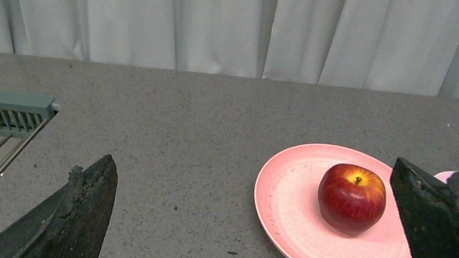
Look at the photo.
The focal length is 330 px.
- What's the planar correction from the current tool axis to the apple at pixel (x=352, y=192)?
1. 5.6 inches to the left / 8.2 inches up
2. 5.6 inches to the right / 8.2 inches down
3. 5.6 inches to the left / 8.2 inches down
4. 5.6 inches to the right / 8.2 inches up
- 2
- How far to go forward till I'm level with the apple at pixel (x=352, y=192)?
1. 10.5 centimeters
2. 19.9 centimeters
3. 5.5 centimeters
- 2
